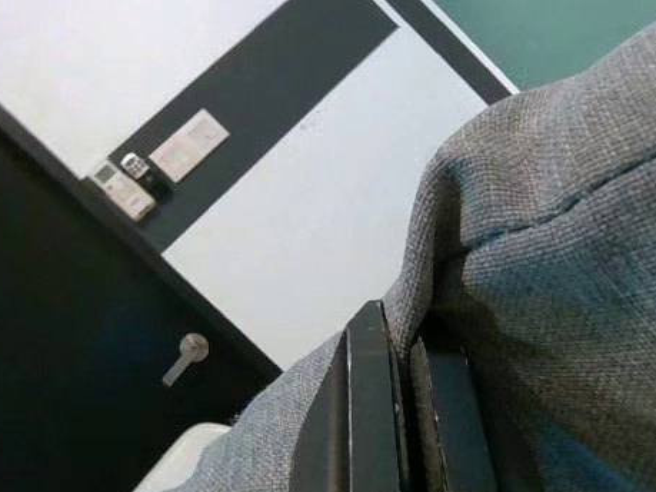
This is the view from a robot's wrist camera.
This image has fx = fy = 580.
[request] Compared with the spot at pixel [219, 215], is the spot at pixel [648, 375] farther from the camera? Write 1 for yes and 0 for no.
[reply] 0
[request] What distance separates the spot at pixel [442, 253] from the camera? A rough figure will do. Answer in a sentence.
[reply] The camera sees the spot at pixel [442, 253] at a depth of 95mm.
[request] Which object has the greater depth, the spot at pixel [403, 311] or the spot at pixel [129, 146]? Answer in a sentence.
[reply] Between the spot at pixel [403, 311] and the spot at pixel [129, 146], the one lying at greater depth is the spot at pixel [129, 146].
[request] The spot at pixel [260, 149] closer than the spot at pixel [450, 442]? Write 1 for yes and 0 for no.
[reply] 0
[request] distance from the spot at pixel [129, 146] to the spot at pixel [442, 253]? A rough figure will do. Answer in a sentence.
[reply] The spot at pixel [129, 146] and the spot at pixel [442, 253] sit about 1212mm from each other.
